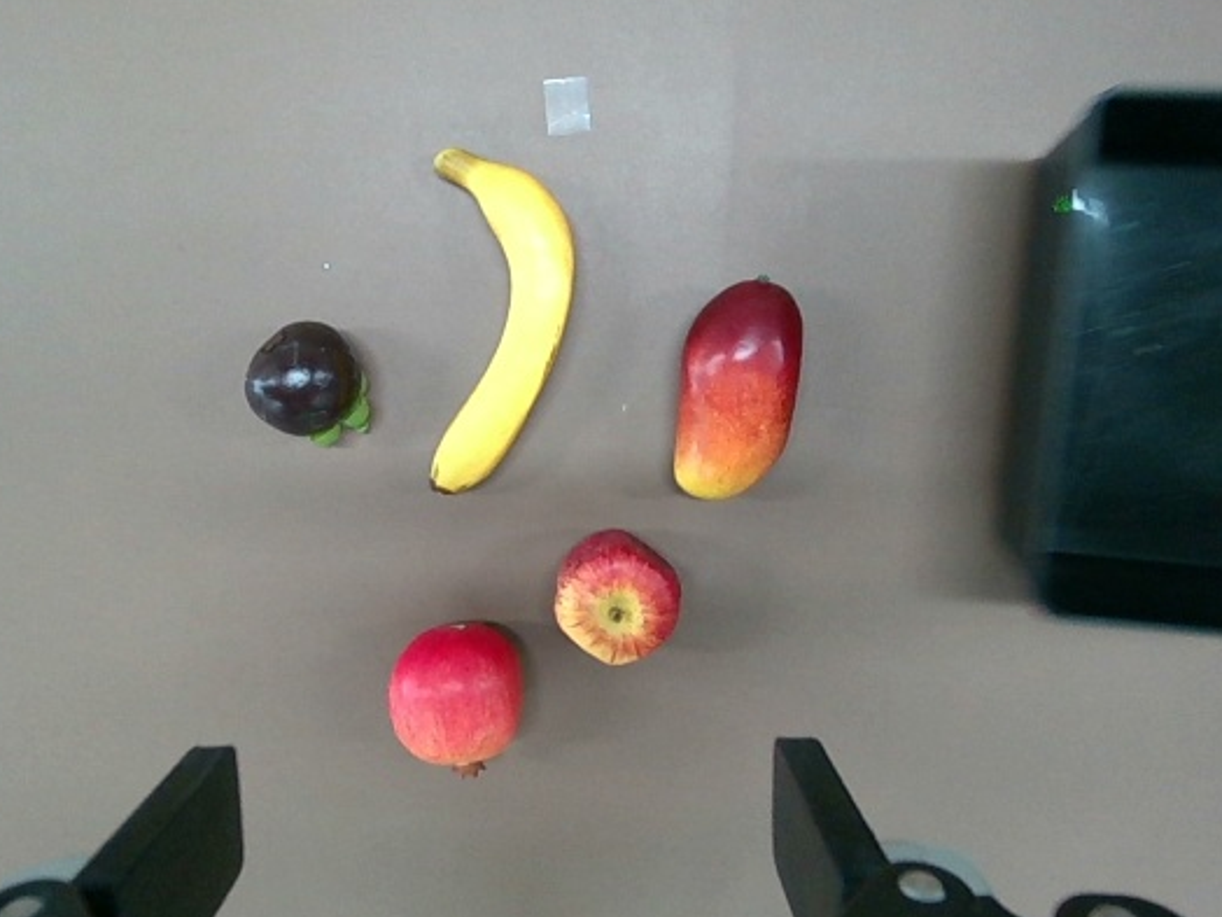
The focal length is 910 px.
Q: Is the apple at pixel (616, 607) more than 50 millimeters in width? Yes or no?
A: Yes
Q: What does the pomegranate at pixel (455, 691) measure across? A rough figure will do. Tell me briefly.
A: It's about 72 millimeters across.
